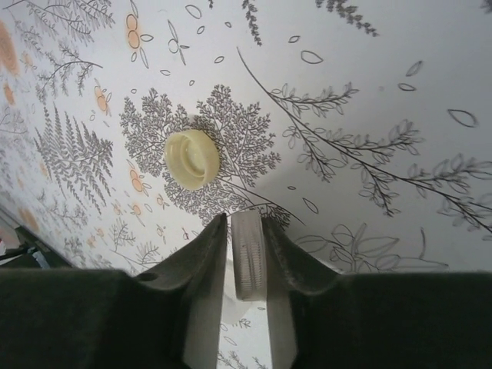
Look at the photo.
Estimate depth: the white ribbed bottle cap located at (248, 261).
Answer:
13 centimeters.
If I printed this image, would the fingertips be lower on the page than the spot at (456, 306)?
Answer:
No.
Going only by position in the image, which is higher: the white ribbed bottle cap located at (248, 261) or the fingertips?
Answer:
The fingertips.
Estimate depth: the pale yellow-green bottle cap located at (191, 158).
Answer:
17 centimeters.
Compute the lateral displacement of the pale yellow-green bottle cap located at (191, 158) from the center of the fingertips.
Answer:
3 centimeters to the left.
